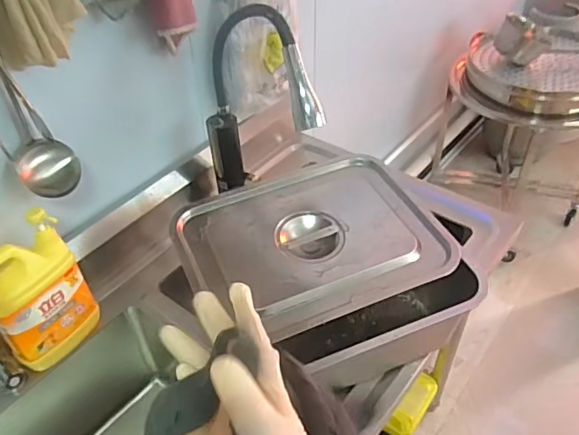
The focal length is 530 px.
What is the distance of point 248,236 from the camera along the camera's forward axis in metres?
0.819

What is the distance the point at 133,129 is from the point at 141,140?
29 millimetres

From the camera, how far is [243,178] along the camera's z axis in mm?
1055

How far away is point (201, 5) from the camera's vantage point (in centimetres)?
98.3

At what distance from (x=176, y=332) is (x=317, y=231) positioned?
1.591 ft

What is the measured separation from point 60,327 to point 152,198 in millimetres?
305

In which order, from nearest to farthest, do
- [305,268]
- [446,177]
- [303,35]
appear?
[305,268], [303,35], [446,177]

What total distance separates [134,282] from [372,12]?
1.087 meters

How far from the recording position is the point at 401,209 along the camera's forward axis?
0.860m

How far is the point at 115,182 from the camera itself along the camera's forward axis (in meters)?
0.932

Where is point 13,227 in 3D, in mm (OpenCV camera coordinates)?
(-427, 15, 790)

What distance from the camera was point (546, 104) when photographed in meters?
1.817

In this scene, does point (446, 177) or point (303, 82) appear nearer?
point (303, 82)

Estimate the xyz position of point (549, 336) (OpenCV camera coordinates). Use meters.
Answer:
(0.878, 0.406, 1.830)

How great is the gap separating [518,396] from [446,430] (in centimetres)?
32.0

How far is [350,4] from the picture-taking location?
155.3 centimetres

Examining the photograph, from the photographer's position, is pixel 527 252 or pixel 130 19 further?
pixel 527 252

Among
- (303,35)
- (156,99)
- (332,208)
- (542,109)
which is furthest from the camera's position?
(542,109)

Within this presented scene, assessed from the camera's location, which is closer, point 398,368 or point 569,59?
point 398,368

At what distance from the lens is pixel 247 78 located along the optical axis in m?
1.051

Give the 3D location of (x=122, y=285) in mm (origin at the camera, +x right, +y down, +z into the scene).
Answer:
(-306, 125, 942)

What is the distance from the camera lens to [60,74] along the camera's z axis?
788 mm

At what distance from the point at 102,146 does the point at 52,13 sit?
0.254 m
